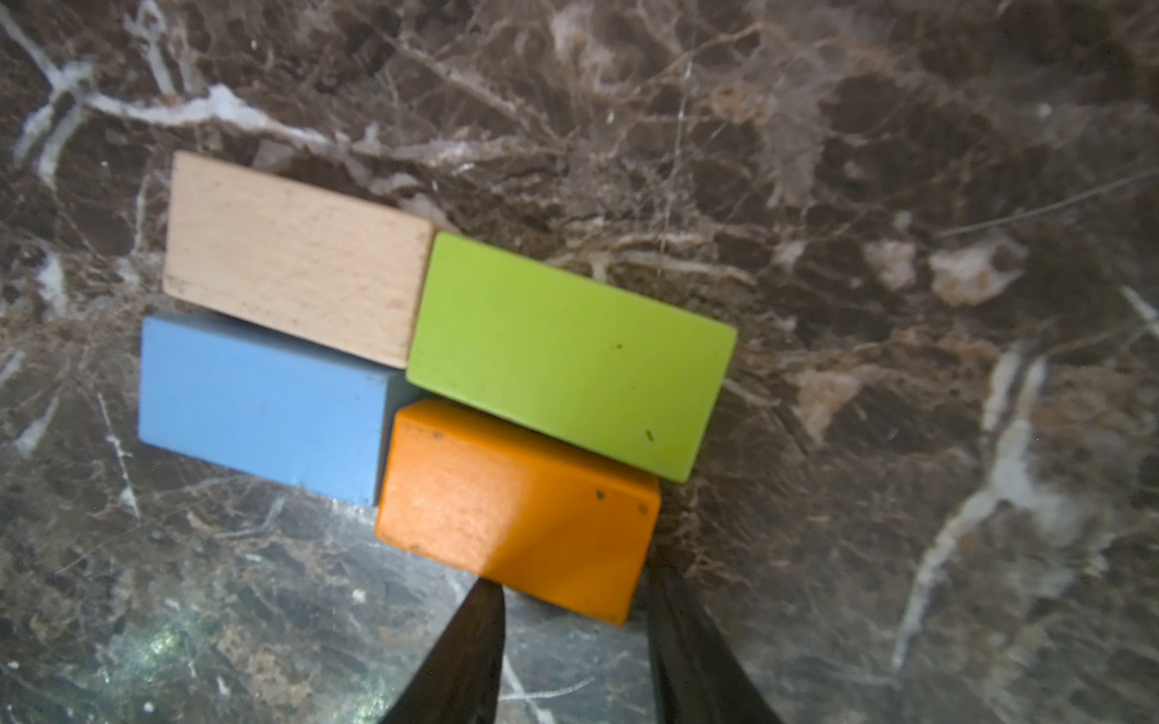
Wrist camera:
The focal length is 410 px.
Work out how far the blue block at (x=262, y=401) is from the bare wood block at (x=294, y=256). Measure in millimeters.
I get 31 mm.
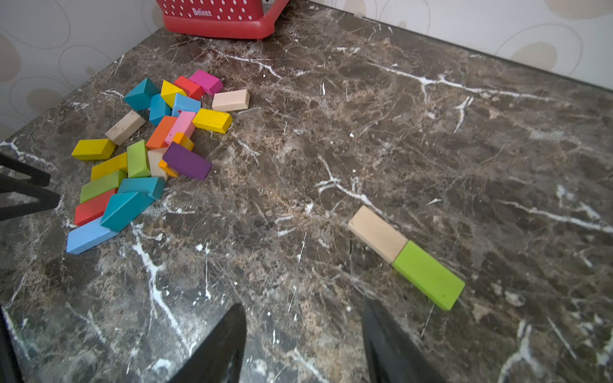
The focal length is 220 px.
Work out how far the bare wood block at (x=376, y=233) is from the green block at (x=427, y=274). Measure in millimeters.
I get 59 mm.
